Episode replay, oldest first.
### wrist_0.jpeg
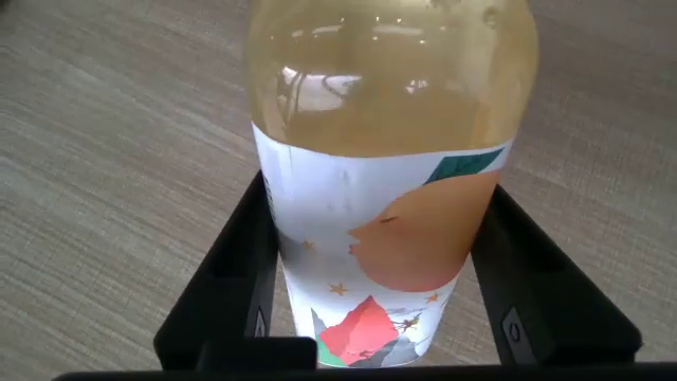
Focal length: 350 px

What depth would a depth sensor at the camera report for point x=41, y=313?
around 0.190 m
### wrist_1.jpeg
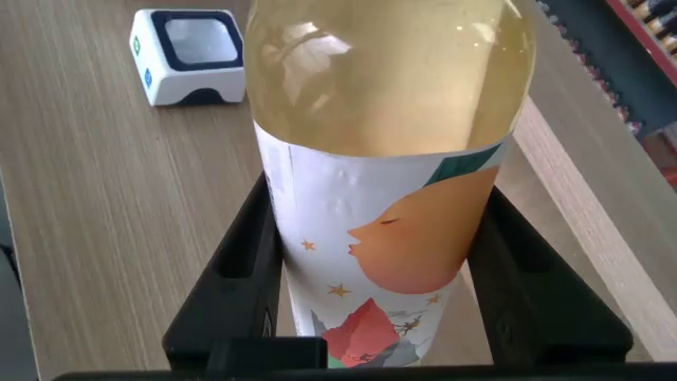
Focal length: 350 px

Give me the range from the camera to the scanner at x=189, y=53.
around 0.385 m
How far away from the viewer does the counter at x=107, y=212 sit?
around 0.321 m
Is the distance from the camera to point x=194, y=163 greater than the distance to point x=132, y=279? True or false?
true
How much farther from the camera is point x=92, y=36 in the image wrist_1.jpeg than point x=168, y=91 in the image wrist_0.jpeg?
0.167 m
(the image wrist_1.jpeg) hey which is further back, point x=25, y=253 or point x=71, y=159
point x=71, y=159
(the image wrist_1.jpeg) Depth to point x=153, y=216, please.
around 0.342 m
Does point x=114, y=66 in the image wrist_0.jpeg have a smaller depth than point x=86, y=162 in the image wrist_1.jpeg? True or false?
true
